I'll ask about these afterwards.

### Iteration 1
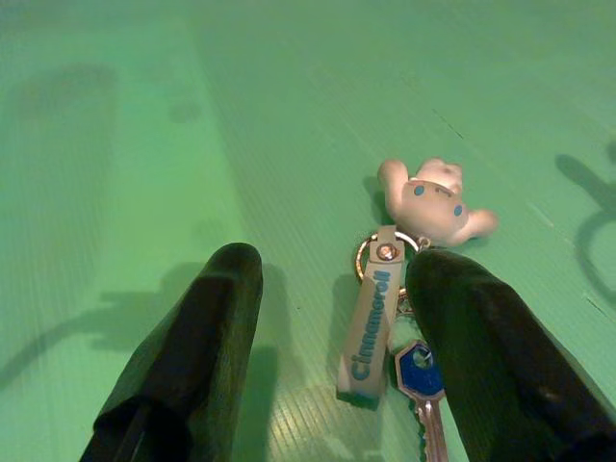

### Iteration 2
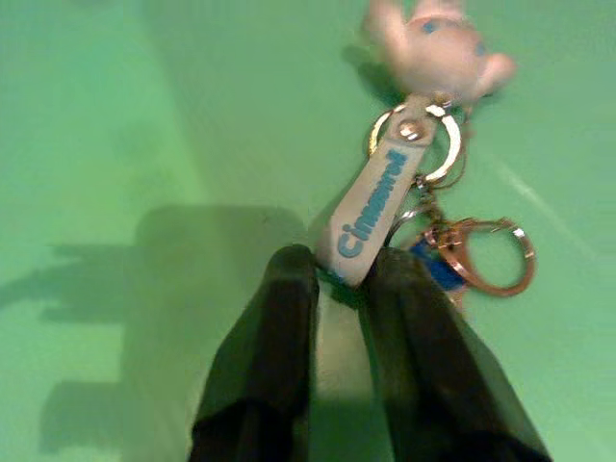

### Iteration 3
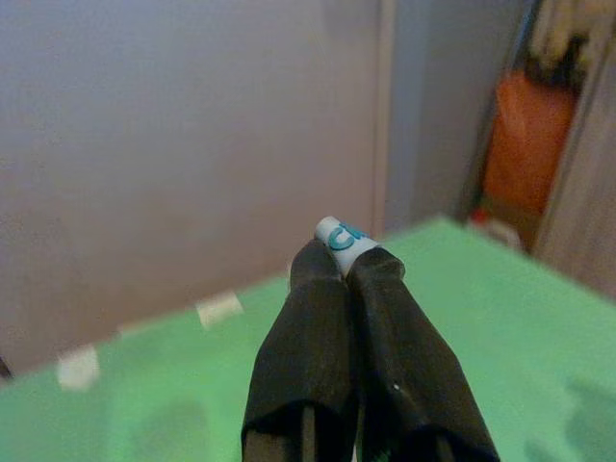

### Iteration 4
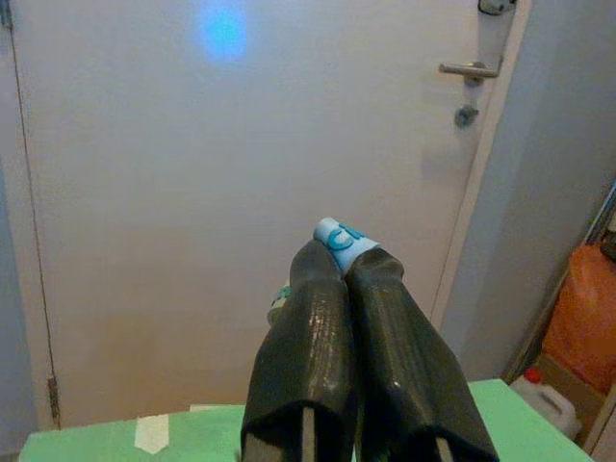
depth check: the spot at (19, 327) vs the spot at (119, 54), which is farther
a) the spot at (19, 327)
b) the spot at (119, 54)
a
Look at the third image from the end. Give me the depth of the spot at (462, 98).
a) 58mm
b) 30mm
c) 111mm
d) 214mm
c
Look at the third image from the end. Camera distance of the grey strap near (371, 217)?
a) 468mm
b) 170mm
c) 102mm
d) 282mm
c
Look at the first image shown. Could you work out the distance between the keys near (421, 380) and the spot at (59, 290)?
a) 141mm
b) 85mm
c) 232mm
a
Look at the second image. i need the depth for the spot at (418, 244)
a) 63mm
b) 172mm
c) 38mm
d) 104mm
d
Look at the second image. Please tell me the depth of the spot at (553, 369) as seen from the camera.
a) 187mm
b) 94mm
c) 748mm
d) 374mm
b
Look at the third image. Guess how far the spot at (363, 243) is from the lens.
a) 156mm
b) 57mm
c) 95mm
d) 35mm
c
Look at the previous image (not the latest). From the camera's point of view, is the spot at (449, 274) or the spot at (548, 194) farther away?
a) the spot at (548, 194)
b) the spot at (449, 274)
a
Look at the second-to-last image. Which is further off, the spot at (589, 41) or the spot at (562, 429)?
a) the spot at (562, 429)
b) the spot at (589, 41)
b
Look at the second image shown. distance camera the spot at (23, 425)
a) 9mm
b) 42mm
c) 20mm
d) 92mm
d
